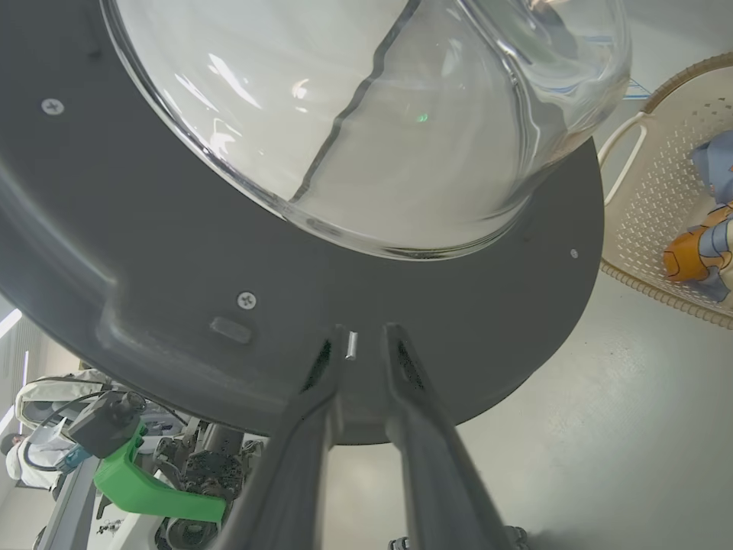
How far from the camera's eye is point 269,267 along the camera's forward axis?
134mm

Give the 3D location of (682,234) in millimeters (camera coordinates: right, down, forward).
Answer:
(343, -44, 415)

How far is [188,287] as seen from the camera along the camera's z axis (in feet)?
0.391

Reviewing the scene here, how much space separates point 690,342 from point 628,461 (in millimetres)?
154

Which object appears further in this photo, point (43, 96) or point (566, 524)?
point (566, 524)

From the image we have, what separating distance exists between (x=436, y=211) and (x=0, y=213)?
151 mm

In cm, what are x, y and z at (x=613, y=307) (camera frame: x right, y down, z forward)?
(32.7, 4.3, 51.1)

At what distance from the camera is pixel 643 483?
423 millimetres

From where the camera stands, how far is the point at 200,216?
5.02 inches

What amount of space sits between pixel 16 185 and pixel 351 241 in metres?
0.109

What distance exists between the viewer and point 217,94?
5.30 inches

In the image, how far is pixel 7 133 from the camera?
102 mm

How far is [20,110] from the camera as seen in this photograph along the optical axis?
0.347ft

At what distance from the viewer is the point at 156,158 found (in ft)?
0.408

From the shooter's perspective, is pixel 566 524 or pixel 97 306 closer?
pixel 97 306

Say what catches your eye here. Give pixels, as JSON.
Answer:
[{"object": "glass bowl", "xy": [360, 115]}]

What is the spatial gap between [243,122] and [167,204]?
4.1 centimetres

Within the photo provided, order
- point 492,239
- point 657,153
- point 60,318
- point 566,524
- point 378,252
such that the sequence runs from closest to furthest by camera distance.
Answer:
1. point 60,318
2. point 378,252
3. point 492,239
4. point 657,153
5. point 566,524
